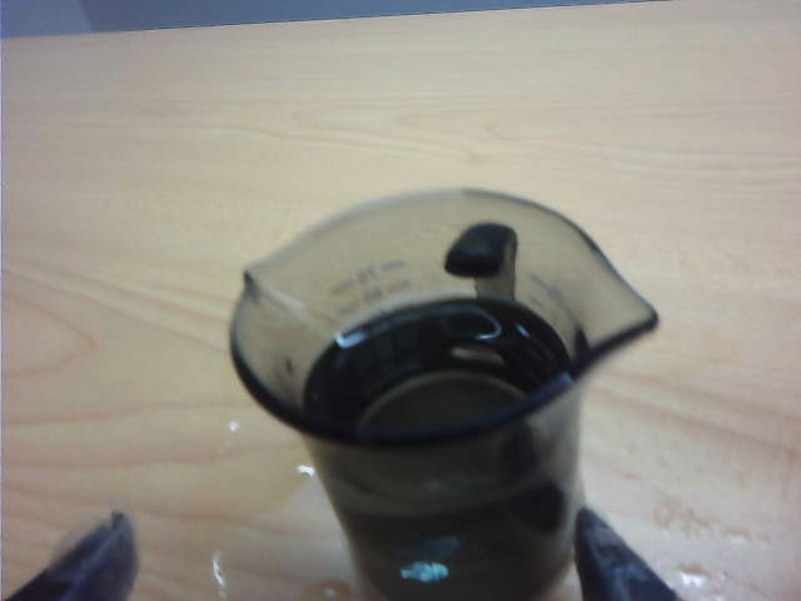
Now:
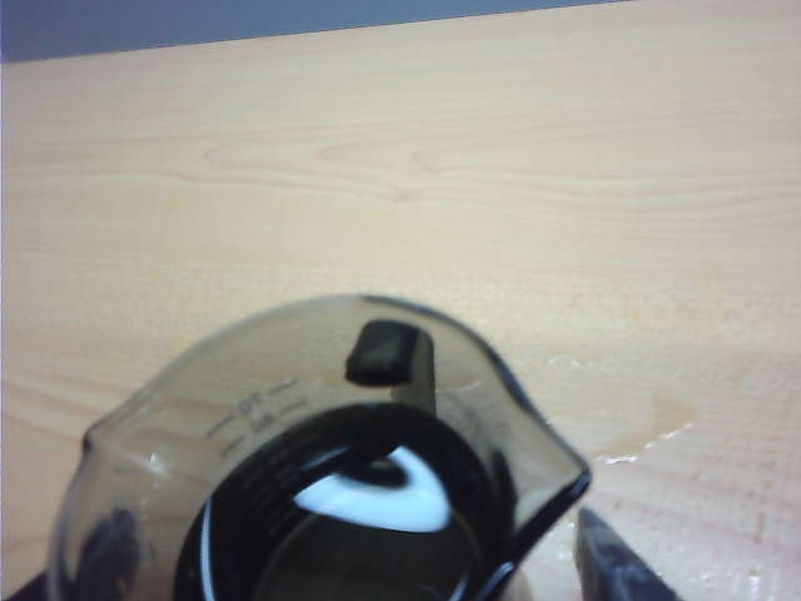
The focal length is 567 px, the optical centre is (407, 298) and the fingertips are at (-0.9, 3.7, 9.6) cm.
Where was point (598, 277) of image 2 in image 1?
[660, 235]
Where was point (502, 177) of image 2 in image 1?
[572, 147]
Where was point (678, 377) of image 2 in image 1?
[728, 319]
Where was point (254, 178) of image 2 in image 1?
[339, 138]
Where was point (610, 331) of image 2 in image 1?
[666, 279]
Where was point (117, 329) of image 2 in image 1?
[217, 253]
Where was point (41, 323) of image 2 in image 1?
[150, 245]
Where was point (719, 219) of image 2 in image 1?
[777, 193]
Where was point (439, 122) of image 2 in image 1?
[513, 97]
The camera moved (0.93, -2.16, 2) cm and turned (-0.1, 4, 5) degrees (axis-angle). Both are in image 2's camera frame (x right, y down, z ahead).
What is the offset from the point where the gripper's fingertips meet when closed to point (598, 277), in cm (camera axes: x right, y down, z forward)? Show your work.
Same point in image 1: (660, 235)
Lens distortion: small
With the camera's turn undone = (660, 235) rotated by (0.1, -4, -5) degrees = (608, 216)
Disparity in y = 216 - 277 = -61 px
Pixels from centre = 216 - 298 = -82 px
Depth = (focal length × move down - pixels from centre × move ahead) / disparity = (567 × (-2.16) - (-82) × 2) / (-61) = (-1224.72 - (-164)) / (-61) = -1060.72 / (-61) = 17.4 cm
Right of the camera = (x - centre x) × depth / focal length = (598 - 407) × 17.4 / 567 = 5.9 cm
Down from the camera = (y - centre y) × depth / focal length = (277 - 298) × 17.4 / 567 = -0.6 cm
From the fingertips = (right, down, depth) - fingertips = (5.9, -0.6, 17.4) - (-0.9, 3.7, 9.6) = (6.8, -4.3, 7.8) cm
Would closing now pinch that exact spot? no
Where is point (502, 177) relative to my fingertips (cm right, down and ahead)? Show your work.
Same point in image 1: (572, 147)
Lens distortion: small
With the camera's turn undone = (572, 147) rotated by (0.1, -4, -5) degrees = (516, 137)
Disparity in y = 137 - 177 = -40 px
Pixels from centre = 137 - 298 = -161 px
Depth = (focal length × move down - pixels from centre × move ahead) / disparity = (567 × (-2.16) - (-161) × 2) / (-40) = (-1224.72 - (-322)) / (-40) = -902.72 / (-40) = 22.6 cm
Right of the camera = (x - centre x) × depth / focal length = (502 - 407) × 22.6 / 567 = 3.8 cm
Down from the camera = (y - centre y) × depth / focal length = (177 - 298) × 22.6 / 567 = -4.8 cm
From the fingertips = (right, down, depth) - fingertips = (3.8, -4.8, 22.6) - (-0.9, 3.7, 9.6) = (4.7, -8.5, 13.0) cm
Would closing now pinch that exact spot? no
